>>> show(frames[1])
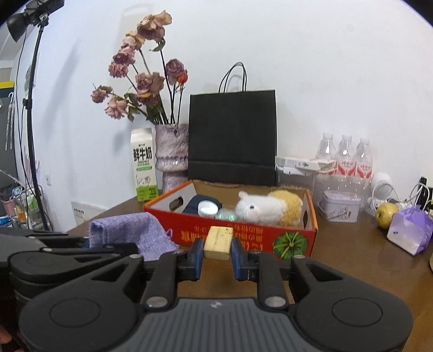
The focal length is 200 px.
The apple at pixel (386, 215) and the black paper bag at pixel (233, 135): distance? ~461 mm
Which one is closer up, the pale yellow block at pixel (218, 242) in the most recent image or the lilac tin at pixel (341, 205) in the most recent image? the pale yellow block
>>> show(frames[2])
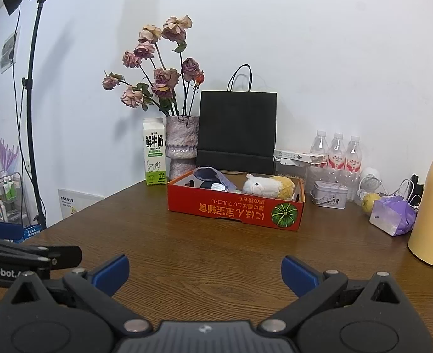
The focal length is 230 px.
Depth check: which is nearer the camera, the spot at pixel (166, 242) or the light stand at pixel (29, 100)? the spot at pixel (166, 242)
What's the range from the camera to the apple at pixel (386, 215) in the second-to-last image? ~368 mm
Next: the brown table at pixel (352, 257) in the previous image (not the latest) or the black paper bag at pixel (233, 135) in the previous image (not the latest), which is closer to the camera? the brown table
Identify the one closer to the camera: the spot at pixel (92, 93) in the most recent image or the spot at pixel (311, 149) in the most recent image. the spot at pixel (311, 149) in the most recent image
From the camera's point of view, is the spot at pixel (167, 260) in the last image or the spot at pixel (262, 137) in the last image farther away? the spot at pixel (262, 137) in the last image
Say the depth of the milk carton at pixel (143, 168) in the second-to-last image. ~604 mm
